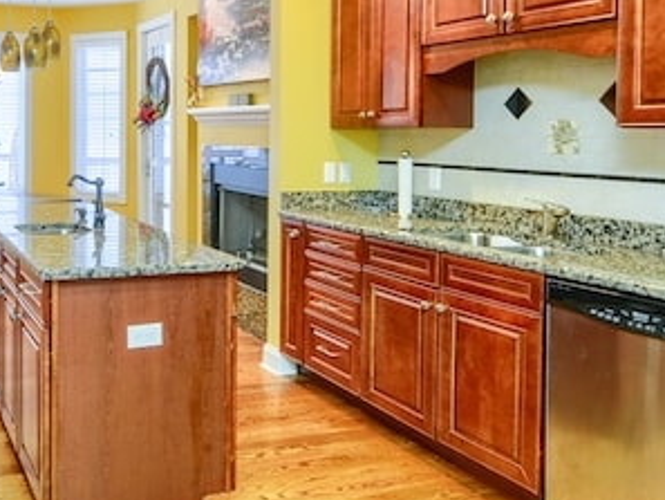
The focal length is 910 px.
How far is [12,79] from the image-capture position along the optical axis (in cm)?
928

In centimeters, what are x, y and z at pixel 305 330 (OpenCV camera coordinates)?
(-14, 41, 465)

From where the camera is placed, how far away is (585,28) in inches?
126

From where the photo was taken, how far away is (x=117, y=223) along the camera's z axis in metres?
4.13

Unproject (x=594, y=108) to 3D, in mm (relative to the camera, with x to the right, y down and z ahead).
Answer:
(1009, -550, 3628)

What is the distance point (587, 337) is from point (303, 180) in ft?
7.51

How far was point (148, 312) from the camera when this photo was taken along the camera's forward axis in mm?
2872

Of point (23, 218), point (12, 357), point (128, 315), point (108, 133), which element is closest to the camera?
point (128, 315)

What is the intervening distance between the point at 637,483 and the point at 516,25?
1720 mm

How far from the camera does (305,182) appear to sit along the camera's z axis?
191 inches

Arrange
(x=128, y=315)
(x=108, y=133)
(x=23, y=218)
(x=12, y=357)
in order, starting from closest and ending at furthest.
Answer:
(x=128, y=315), (x=12, y=357), (x=23, y=218), (x=108, y=133)

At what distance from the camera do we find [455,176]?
4.47 metres

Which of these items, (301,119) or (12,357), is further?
(301,119)

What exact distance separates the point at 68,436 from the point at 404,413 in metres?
1.52

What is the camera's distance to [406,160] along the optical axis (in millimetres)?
4435

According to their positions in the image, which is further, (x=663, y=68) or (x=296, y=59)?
(x=296, y=59)

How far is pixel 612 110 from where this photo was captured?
354 cm

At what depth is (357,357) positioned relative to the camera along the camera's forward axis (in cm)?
417

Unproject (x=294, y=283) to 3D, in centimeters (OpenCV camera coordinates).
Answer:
(-20, 17, 470)

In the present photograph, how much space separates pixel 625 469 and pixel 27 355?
1.93m

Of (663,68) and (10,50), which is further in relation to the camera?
(10,50)

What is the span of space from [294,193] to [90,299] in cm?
215

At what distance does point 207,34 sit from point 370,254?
8.95ft
